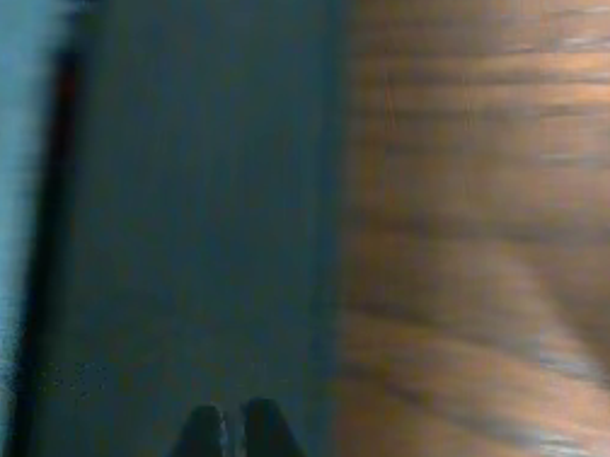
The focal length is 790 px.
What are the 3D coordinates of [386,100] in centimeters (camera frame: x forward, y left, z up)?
(17.5, -1.7, 2.9)

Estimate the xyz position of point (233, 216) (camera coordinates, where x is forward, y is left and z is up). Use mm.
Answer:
(138, 13, 2)

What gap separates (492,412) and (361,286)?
0.036m

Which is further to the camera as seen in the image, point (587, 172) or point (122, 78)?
point (587, 172)

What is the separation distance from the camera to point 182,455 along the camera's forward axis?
0.079 meters

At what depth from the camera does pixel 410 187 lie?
0.168 metres

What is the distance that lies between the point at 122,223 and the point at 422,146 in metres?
0.077

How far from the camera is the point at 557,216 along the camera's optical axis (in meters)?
0.153

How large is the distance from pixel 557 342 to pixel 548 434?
0.016 metres

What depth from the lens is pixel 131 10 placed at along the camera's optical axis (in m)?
0.118

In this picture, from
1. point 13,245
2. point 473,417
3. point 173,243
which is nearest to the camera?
point 13,245

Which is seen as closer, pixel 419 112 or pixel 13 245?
pixel 13 245

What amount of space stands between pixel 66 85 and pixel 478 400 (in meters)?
0.095

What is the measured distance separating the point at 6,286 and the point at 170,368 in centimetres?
3.1

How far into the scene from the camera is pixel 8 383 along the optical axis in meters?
0.097

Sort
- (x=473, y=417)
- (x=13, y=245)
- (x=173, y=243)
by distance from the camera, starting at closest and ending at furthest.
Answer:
(x=13, y=245), (x=173, y=243), (x=473, y=417)

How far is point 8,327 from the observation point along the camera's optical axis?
0.321ft

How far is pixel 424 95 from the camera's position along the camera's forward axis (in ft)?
0.561

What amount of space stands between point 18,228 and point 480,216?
93mm

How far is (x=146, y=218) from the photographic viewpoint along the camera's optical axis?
11.8cm

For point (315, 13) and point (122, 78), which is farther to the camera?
point (315, 13)

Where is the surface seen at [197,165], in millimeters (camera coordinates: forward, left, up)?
(129, 18, 11)

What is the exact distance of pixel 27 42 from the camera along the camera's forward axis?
10.9 centimetres
